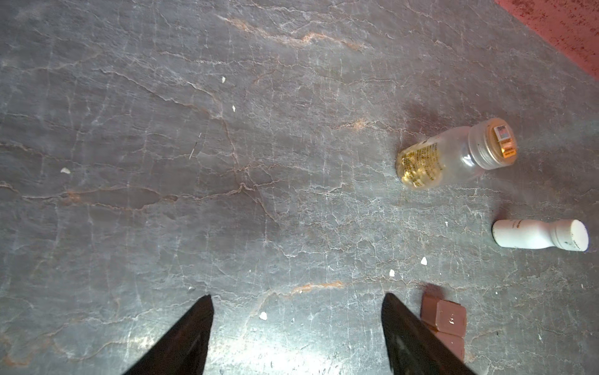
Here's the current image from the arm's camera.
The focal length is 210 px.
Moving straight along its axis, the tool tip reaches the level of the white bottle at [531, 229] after 6 inches.
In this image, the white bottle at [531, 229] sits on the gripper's right.
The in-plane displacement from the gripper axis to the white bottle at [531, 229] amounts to 11 inches to the right and 3 inches down.
